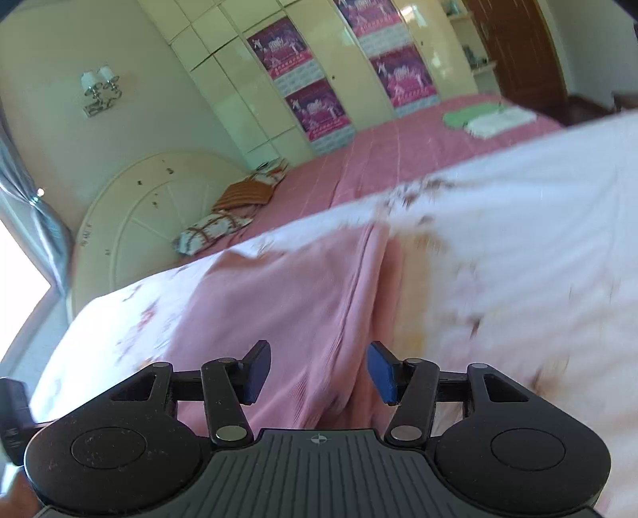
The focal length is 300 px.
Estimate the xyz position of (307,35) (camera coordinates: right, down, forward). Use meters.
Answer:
(-0.088, -1.773, 1.663)

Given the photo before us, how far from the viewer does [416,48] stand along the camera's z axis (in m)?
1.610

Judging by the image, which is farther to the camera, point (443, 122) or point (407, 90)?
point (407, 90)

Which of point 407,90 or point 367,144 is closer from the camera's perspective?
point 367,144

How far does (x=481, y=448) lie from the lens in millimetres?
48

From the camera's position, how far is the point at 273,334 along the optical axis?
0.864 ft

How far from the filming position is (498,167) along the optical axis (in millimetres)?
300

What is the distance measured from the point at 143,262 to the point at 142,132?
895 mm

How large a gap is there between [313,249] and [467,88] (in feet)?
7.490

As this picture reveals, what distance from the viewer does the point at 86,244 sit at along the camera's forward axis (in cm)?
103.8

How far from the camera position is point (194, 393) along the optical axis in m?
0.084

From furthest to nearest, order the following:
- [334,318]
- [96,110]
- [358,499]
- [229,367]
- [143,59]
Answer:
[143,59] > [96,110] > [334,318] > [229,367] > [358,499]

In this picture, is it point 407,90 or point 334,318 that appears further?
point 407,90

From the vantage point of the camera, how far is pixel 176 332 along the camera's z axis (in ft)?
1.029

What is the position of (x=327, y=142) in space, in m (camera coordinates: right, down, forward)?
(0.065, -1.081, 2.248)

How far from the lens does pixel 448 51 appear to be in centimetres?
156.8

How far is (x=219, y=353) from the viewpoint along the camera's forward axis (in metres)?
0.264

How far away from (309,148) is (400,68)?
0.997m

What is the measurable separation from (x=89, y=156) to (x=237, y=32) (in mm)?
1470

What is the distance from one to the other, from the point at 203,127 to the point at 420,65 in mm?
1721

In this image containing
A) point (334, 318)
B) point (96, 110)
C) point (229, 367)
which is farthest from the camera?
point (96, 110)

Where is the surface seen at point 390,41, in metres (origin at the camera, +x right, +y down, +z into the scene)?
(0.513, -1.696, 1.611)

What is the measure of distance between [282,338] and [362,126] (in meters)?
2.249
